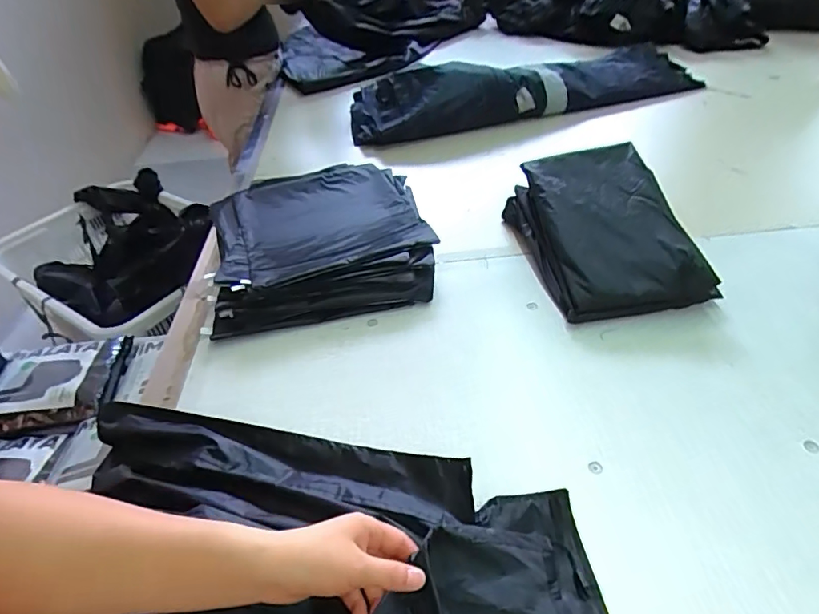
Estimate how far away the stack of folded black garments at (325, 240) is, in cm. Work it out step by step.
Opposite edges: (214, 283), (440, 240)
Actual span ≈ 36.9 cm
Span in pixels = √((440 − 214)² + (283 − 240)²) = 230 px
Focal length ≈ 490 px
Depth = focal length × actual span / span in pixels = 490 × 36.9 / 230 = 78.6 cm
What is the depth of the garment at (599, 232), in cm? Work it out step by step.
Opposite edges: (521, 164), (720, 297)
Actual span ≈ 35.1 cm
Span in pixels = √((720 − 521)² + (297 − 164)²) = 239 px
Depth = focal length × actual span / span in pixels = 490 × 35.1 / 239 = 72.0 cm
